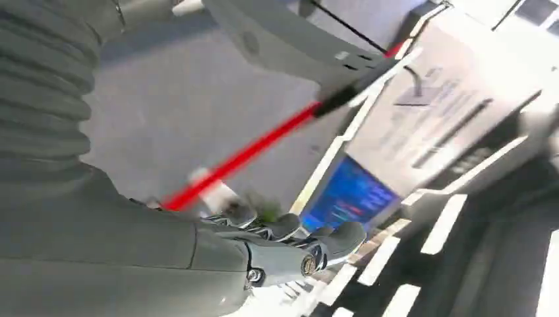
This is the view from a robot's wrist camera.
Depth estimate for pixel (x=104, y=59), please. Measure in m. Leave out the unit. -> 1.373
